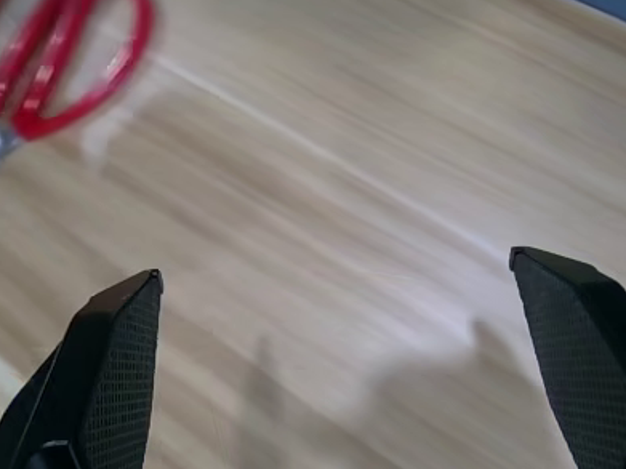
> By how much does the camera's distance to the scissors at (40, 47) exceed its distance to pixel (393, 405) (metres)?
0.055 m
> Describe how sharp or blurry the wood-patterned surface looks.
The wood-patterned surface looks soft and blurry.
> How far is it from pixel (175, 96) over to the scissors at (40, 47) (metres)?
0.070 m
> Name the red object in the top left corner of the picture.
A pair of scissors with red handles
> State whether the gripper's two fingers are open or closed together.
Open, spread apart
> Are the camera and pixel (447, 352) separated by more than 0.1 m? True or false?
true
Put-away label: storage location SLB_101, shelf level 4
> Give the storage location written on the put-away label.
The storage location on the label is SLB_101.
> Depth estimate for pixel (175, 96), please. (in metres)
0.268 m
